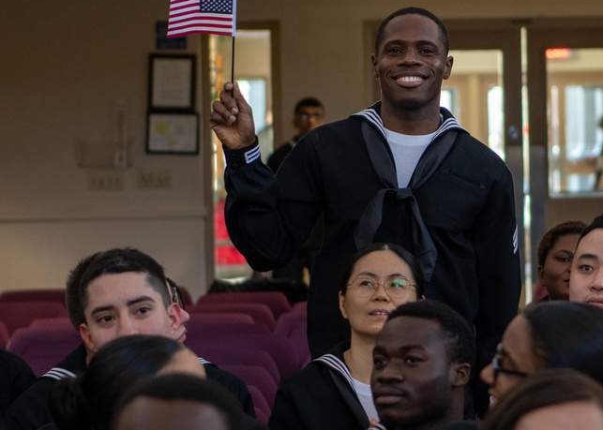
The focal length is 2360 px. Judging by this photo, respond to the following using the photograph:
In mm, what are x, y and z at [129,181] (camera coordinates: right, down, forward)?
(-1156, -227, 15938)

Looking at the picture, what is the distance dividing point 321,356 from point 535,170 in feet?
34.0

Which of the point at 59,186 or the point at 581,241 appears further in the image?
the point at 59,186

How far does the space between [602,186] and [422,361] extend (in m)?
11.6

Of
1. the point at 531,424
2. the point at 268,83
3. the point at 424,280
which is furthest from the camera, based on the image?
the point at 268,83

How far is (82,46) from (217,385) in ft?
39.0

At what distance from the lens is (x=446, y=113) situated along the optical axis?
7.15 metres

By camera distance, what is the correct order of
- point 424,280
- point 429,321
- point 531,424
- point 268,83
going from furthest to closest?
point 268,83, point 424,280, point 429,321, point 531,424

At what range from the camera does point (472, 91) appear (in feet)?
54.2

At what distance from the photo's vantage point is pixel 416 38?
260 inches

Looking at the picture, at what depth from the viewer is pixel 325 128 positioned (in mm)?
6898

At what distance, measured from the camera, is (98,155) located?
15.8m

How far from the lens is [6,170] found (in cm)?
1576

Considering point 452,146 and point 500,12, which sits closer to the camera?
point 452,146

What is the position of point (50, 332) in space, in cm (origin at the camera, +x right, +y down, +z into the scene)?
(-90, 42, 844)

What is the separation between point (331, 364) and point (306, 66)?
390 inches

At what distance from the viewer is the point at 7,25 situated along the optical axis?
15.7 metres

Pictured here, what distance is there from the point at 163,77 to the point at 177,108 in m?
0.23

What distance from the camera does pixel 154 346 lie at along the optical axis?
4636mm

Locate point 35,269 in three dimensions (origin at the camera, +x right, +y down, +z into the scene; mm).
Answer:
(-1780, 364, 15815)

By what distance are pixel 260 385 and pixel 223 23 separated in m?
1.20

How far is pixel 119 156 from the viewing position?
15839mm

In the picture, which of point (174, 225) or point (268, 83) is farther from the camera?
point (268, 83)
